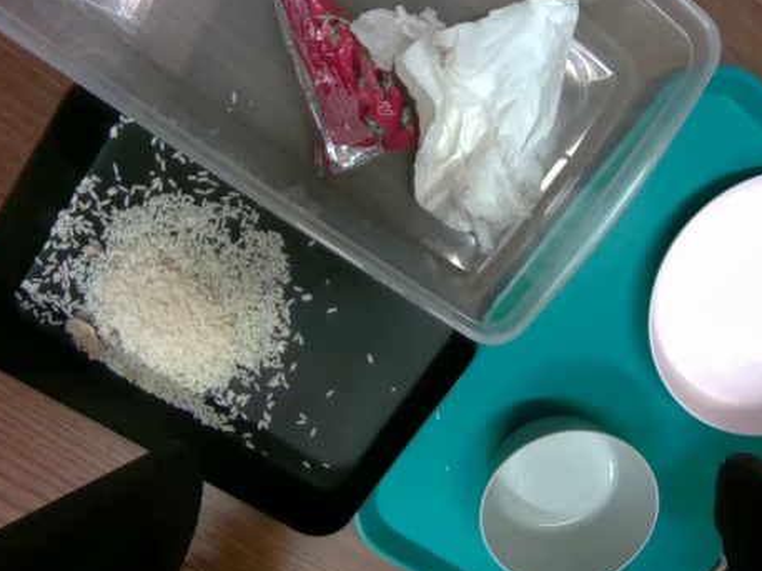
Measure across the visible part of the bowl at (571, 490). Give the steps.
Physical span ≈ 11.9 cm
Edges: (483, 497), (658, 497)
Span in the image = 658 − 483 = 175 px
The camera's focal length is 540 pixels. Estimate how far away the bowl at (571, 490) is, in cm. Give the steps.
Depth = focal length × physical span ÷ span in the image = 540 × 11.9 ÷ 175 = 36.7 cm
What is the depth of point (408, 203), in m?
0.348
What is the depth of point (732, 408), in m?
0.396
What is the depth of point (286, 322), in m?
0.365
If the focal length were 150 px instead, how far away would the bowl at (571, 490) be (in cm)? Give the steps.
Depth = focal length × physical span ÷ span in the image = 150 × 11.9 ÷ 175 = 10.2 cm
